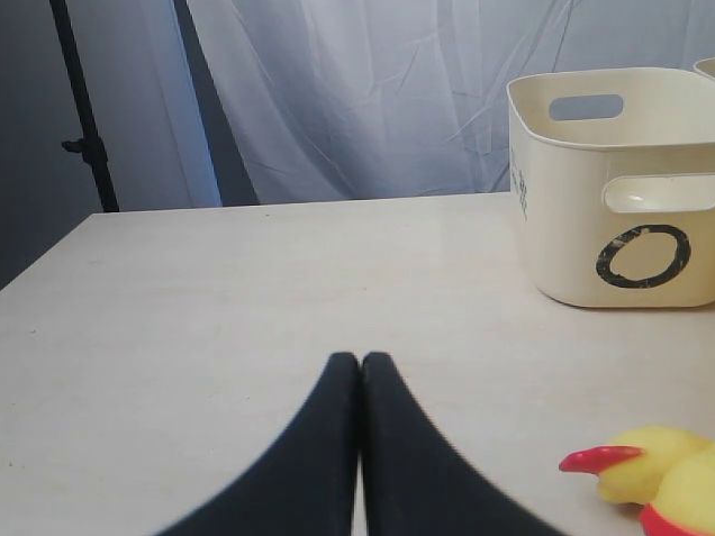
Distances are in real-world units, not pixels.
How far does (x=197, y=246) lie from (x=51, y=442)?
28.2 cm

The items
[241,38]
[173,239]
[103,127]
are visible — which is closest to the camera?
[173,239]

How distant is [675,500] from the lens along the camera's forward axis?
257 millimetres

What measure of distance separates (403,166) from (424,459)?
0.816 metres

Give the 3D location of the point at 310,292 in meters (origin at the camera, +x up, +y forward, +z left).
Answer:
(-0.023, 0.523, 0.044)

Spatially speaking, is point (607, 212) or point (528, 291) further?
point (528, 291)

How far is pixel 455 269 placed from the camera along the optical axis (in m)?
0.534

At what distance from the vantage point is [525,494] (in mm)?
320

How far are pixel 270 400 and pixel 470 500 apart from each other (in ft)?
1.154

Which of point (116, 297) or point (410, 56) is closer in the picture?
point (116, 297)

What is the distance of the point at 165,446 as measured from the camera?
377mm

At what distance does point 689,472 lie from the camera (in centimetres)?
25.7

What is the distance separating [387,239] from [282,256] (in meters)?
0.114

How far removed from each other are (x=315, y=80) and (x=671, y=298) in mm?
590

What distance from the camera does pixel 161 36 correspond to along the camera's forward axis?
93.4cm

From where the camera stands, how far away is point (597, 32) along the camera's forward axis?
709 mm

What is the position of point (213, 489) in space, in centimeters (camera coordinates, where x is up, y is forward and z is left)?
(-13.3, 34.3, 8.7)

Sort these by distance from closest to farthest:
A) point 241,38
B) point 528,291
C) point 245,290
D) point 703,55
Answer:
point 528,291 < point 245,290 < point 703,55 < point 241,38

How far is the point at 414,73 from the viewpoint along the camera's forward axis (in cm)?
78.2

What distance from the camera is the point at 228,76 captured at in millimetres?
905

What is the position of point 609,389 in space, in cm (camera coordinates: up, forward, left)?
(-8.2, 38.3, -17.1)

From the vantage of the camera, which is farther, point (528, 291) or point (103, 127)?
point (103, 127)

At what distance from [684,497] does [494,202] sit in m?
0.441
